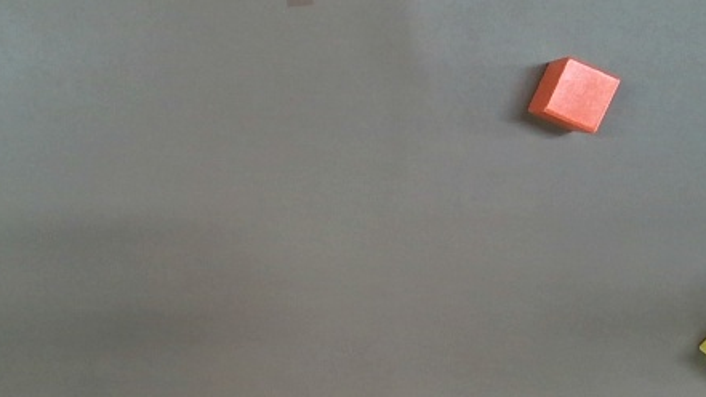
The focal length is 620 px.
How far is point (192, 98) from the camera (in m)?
0.565
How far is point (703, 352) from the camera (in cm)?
60.4
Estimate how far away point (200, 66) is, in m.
0.559
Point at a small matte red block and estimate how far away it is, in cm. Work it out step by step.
Position in the image: (573, 96)
Edges: (542, 80), (606, 109)
Apparent span = sqrt((606 - 542)^2 + (109 - 80)^2) = 70 px
Real span ≈ 5.8 cm
Distance = focal length * real span / apparent span = 620 * 5.8 / 70 = 51.4 cm
